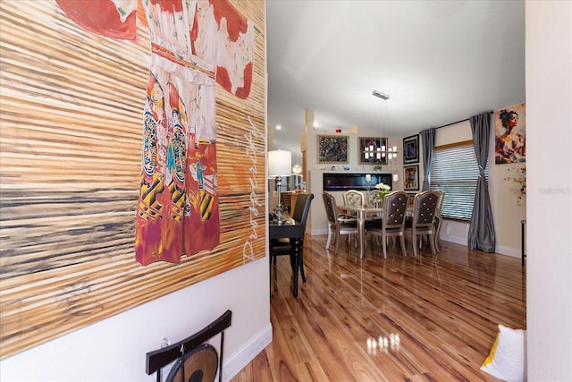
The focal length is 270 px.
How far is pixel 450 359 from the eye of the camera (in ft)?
5.52

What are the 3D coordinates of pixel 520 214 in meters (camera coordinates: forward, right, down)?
(4.16, 3.66, 0.36)

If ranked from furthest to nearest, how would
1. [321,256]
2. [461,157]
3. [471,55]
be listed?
1. [461,157]
2. [321,256]
3. [471,55]

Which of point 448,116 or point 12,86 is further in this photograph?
point 448,116

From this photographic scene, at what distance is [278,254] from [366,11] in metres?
2.76

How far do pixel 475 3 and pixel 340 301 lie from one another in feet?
10.0

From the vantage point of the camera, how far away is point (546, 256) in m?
1.24

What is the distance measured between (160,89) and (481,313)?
289cm

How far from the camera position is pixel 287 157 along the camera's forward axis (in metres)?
2.81

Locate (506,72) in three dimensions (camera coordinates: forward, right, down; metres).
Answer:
(3.41, 2.82, -1.51)

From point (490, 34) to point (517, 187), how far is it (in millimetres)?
2602

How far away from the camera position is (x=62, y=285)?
2.58 feet

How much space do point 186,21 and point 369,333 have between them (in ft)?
7.43

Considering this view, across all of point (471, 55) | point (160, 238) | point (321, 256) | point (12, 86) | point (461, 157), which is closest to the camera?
point (12, 86)

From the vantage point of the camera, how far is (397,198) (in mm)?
4074

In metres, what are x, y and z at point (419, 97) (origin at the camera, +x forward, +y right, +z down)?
(4.55, 2.28, -1.59)

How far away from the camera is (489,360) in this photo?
1592mm

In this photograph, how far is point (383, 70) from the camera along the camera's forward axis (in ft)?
12.8

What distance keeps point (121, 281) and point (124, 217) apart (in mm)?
224

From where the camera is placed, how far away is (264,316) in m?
1.85

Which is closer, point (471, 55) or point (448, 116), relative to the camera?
point (471, 55)

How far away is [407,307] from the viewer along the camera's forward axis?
95.8 inches

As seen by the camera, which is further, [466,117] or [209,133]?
[466,117]
